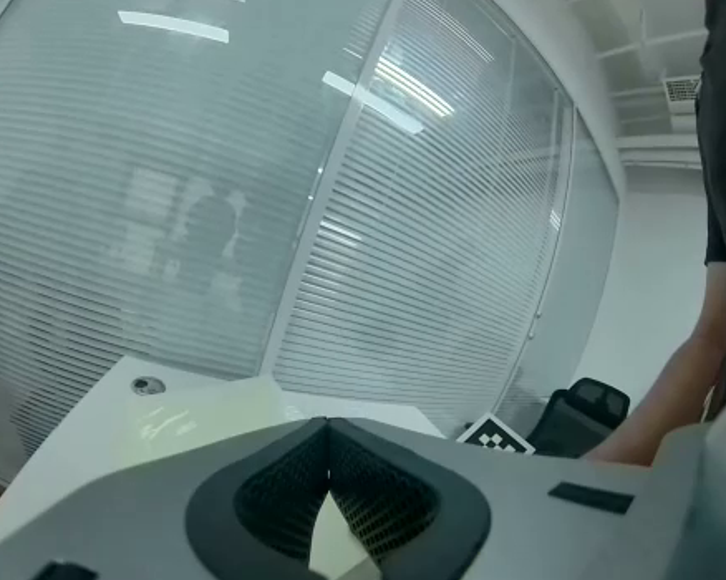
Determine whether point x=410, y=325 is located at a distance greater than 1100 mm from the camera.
Nope.
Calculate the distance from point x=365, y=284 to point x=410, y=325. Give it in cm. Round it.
20 cm.
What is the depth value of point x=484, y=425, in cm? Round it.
23 cm.
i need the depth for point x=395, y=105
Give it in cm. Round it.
57 cm.
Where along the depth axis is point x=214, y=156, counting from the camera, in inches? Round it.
16 in.
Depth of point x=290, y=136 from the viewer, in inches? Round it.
19 in.
